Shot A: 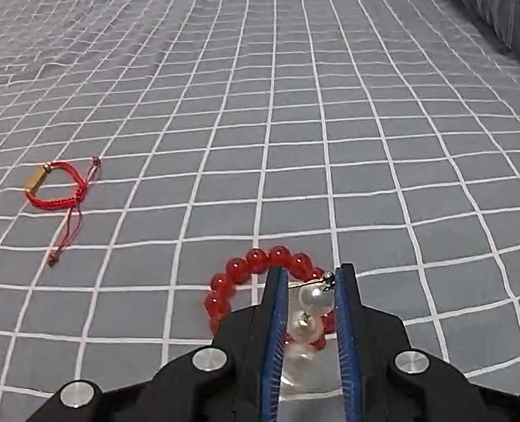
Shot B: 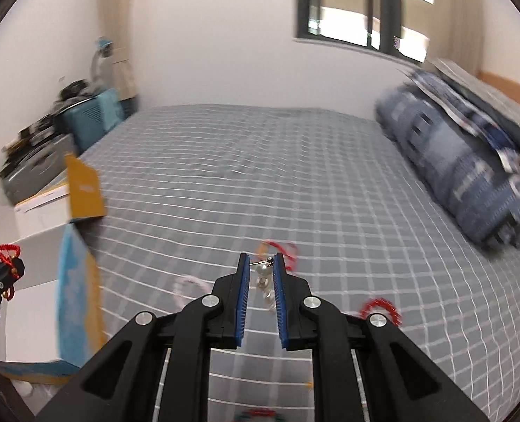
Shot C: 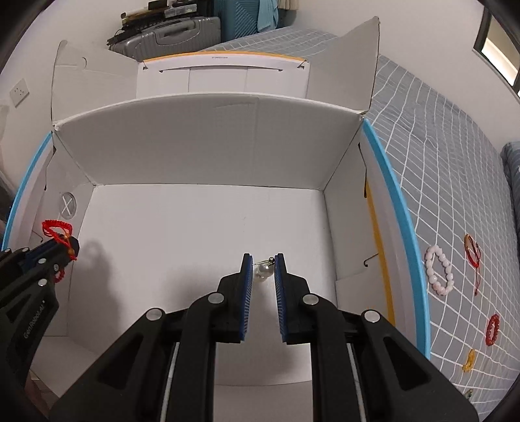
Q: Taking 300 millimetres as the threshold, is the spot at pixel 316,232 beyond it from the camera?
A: no
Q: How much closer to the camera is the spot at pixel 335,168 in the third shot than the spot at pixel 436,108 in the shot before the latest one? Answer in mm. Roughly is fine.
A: 313 millimetres
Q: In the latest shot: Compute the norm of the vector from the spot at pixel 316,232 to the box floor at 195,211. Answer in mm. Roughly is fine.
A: 138 millimetres
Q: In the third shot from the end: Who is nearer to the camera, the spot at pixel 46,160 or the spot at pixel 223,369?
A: the spot at pixel 223,369
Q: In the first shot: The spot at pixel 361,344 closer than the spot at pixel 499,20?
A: yes
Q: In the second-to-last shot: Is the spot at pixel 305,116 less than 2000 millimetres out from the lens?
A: yes
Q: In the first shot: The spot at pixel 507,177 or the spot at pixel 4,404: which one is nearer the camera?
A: the spot at pixel 4,404
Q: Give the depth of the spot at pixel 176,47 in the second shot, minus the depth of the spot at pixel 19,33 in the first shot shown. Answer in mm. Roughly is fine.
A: 161 millimetres
